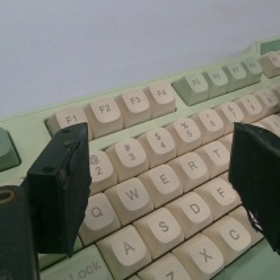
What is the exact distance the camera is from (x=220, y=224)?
0.14 m

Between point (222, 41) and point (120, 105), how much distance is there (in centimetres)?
19.3

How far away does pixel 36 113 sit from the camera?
144 mm

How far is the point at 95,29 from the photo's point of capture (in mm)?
255

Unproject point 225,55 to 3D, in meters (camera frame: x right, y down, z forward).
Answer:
(0.084, -0.083, 0.285)

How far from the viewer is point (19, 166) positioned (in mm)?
127

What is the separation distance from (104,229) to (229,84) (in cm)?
13.1

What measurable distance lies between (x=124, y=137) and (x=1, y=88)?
98 mm

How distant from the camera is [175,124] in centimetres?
15.7

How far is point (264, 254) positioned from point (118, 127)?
93 mm

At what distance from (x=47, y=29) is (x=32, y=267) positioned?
22.8 cm

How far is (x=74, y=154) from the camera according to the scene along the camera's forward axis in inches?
3.26

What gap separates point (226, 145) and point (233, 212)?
0.04 m

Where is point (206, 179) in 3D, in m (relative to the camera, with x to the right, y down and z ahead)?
(0.035, 0.021, 0.152)

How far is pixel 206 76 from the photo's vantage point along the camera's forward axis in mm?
188

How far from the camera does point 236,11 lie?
0.35 metres

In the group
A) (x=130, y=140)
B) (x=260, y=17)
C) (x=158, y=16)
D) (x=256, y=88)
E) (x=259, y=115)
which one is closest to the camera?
(x=130, y=140)

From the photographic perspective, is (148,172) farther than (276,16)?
No

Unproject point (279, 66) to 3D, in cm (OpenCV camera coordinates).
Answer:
(10.6, -5.6, 22.0)

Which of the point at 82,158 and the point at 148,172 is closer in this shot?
the point at 82,158

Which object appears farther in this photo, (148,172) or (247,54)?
(247,54)

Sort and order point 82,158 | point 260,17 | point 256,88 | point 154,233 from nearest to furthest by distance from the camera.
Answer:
point 82,158 < point 154,233 < point 256,88 < point 260,17

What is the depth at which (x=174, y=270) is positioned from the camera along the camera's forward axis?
4.51 inches
